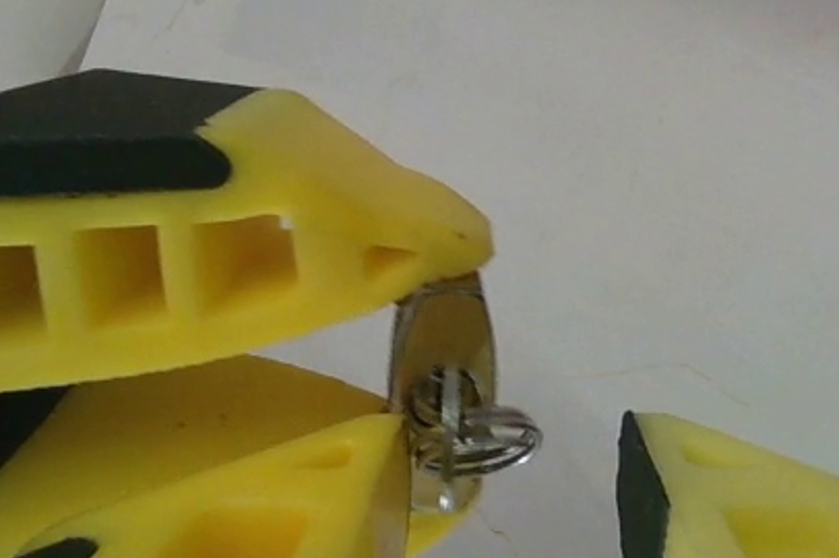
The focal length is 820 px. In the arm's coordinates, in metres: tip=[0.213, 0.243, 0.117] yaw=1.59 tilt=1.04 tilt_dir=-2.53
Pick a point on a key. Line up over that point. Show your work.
Key: at (443, 373)
Spot straight below the gripper: (554, 455)
Offset right in the picture: about -0.007 m
Offset up in the picture: about 0.009 m
Picture right, in the arm's axes = (cos(yaw), sin(yaw)) = (cos(1.59), sin(1.59)) = (-0.019, 1.000)
Picture up, in the arm's axes = (-sin(yaw), cos(yaw)) = (-1.000, -0.019)
Move = offset right * picture right + offset up * picture up = -0.007 * (-0.019, 1.000) + 0.009 * (-1.000, -0.019) = (-0.009, -0.007) m
Goal = tip + move = (0.213, 0.243) + (-0.009, -0.007) = (0.204, 0.236) m
Distance to move = sqrt((-0.009)^2 + (-0.007)^2) = 0.011 m
Lined up before the move (within 0.02 m)? 0.011 < 0.02, so yes
